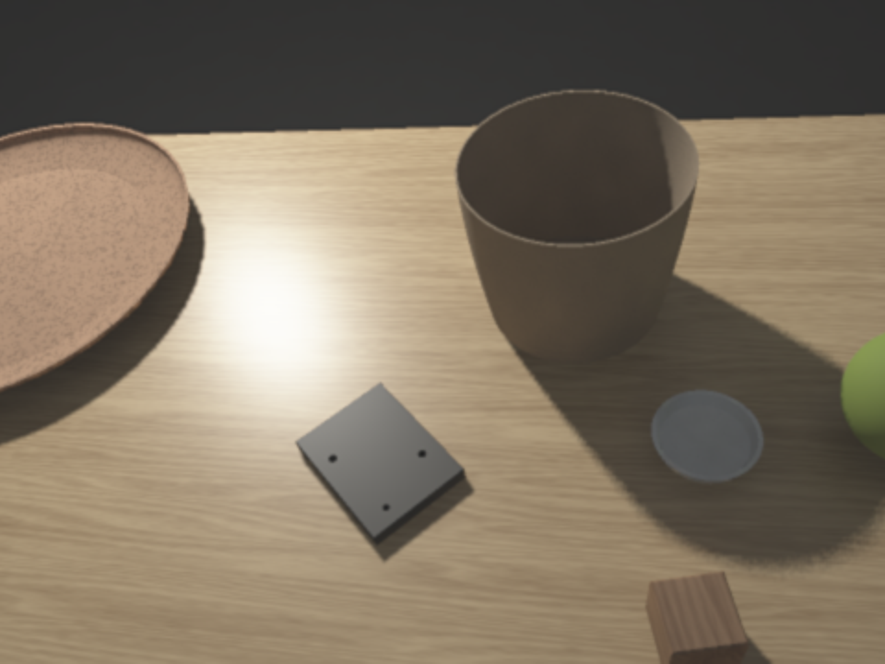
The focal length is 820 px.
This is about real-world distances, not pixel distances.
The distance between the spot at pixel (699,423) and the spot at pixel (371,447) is 173 mm.
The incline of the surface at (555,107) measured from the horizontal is 88 deg.
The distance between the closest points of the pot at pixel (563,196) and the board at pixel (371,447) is 75 mm.
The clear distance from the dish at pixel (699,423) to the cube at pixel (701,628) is 55 mm.
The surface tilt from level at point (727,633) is 0 deg.
